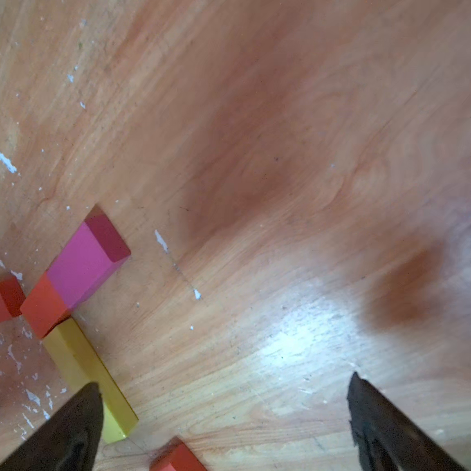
Q1. Compute the depth of the magenta block at <96, 251> in camera coordinates.
A1. ~15.5 centimetres

Q2. Planning a pinch grasp on the magenta block at <96, 251>: how wide is it?
A2. ~3.2 centimetres

